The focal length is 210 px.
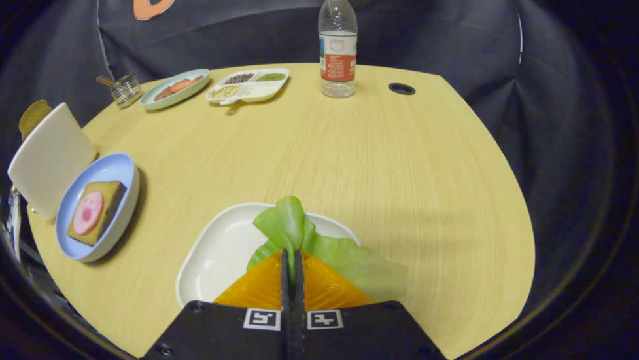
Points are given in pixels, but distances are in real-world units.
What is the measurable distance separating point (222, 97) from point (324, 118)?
0.707ft

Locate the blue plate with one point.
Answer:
(103, 175)

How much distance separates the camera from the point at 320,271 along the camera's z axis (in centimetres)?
11.5

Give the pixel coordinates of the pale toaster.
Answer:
(51, 157)

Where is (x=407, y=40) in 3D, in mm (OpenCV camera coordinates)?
(303, -498, 485)

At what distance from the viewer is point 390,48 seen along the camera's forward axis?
520mm

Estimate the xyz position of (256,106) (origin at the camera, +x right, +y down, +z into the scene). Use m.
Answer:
(-0.112, -0.149, 0.341)

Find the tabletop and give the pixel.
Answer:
[386,159]

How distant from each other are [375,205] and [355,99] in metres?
0.243

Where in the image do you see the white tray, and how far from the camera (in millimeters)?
(216, 250), 163 millimeters

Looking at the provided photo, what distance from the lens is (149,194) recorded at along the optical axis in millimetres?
205

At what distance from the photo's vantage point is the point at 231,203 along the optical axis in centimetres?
20.2

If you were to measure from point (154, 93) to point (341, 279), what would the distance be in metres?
0.659

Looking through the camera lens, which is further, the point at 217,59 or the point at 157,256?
the point at 217,59

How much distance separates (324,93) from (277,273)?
34.8 centimetres

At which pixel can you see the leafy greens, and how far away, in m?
[328, 243], 0.156 m

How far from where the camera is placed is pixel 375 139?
10.59 inches

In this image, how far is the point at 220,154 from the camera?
25.5cm

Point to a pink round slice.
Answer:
(88, 213)

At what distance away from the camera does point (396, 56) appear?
1.784 ft

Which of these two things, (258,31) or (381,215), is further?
(258,31)

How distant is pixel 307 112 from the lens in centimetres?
31.7
